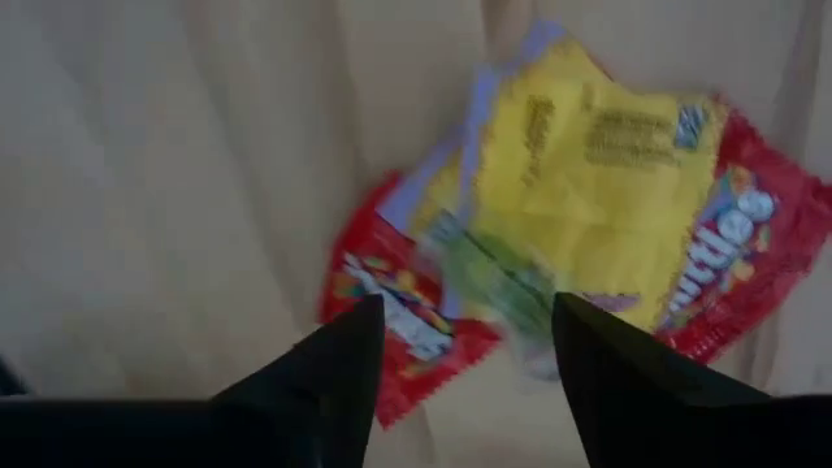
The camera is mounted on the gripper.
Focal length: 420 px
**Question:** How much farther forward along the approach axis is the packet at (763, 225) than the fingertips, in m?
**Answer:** about 0.028m

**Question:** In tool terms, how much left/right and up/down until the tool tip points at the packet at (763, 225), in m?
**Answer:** right by 0.097m / up by 0.013m

